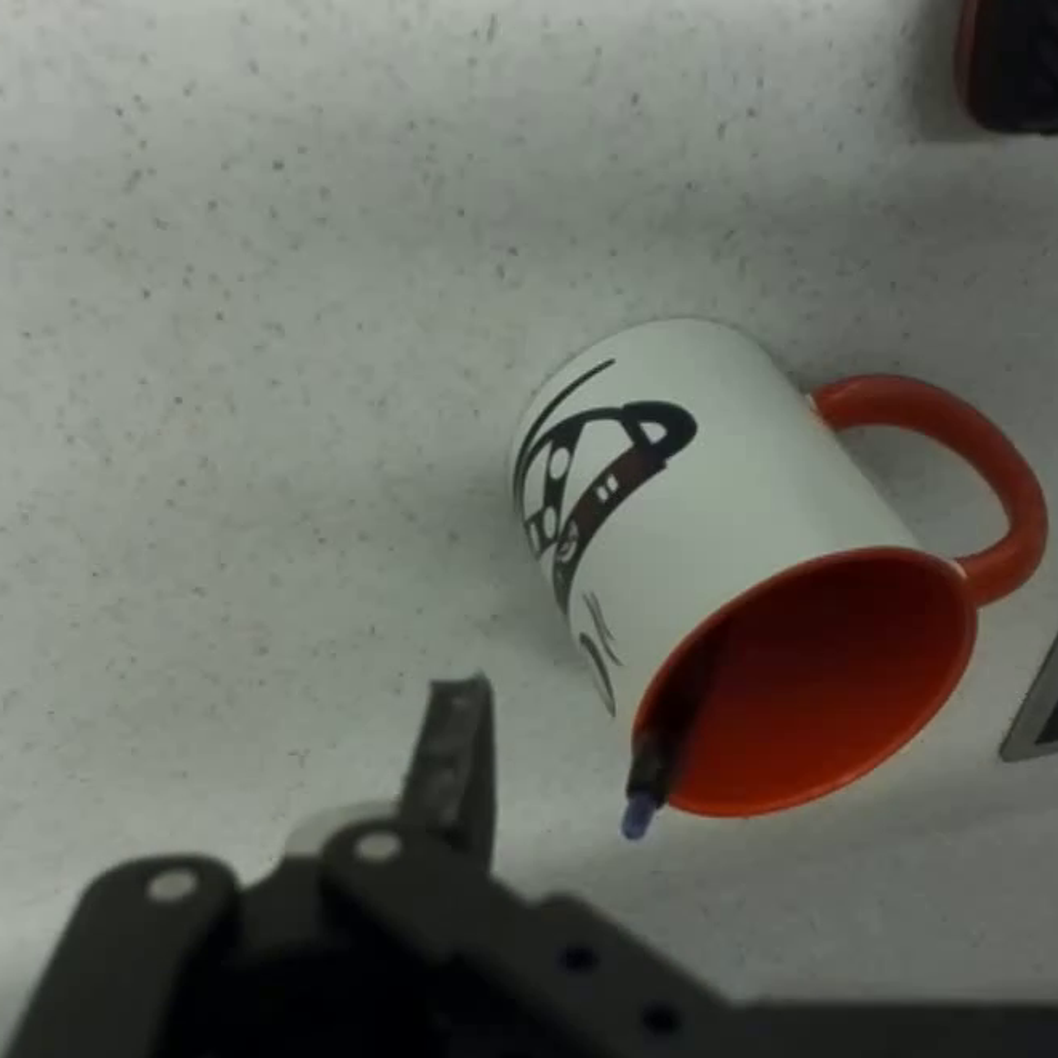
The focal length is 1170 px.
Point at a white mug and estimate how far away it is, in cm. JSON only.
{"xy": [733, 565], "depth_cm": 23.6}
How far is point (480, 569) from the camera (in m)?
0.334
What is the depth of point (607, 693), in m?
0.260
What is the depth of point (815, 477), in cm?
25.2
